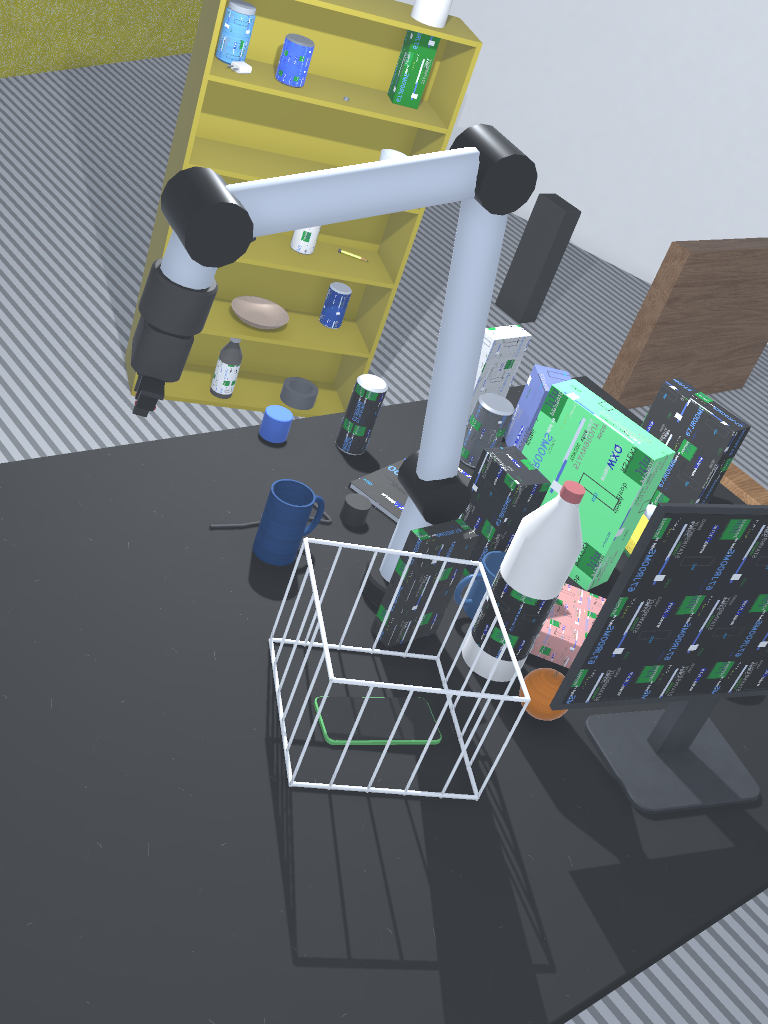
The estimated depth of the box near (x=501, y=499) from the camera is 183 centimetres.
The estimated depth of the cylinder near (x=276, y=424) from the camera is 203 centimetres.
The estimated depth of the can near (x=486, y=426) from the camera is 213 centimetres.
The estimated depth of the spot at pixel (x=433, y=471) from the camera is 167 centimetres.
